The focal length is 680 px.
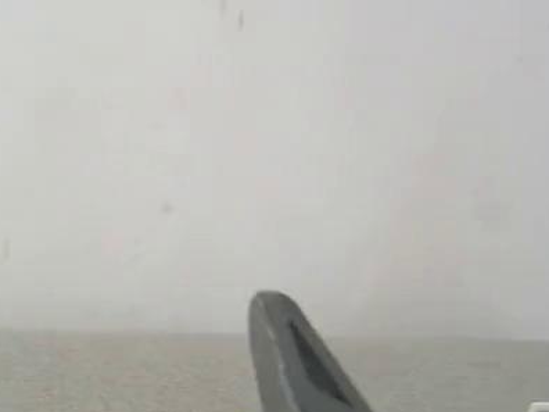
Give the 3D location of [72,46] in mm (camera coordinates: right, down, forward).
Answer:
(-141, -112, 463)

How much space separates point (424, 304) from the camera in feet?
2.255

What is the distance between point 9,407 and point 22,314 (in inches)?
9.03

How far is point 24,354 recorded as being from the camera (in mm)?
376

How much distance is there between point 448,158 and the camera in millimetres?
623

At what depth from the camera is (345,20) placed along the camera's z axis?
53.2 centimetres

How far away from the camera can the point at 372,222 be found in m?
0.623

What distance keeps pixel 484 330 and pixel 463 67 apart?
284 mm

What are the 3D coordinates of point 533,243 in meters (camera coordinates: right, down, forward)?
(0.240, 0.036, 0.702)

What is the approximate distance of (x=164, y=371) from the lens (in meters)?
0.394

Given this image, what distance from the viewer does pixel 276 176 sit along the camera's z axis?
568mm

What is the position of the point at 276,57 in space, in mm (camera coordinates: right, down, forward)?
(0, -111, 524)

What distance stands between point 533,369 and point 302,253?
0.640 feet

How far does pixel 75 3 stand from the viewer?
453mm

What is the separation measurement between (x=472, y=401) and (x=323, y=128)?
0.231 metres

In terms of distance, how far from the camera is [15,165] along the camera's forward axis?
485 mm
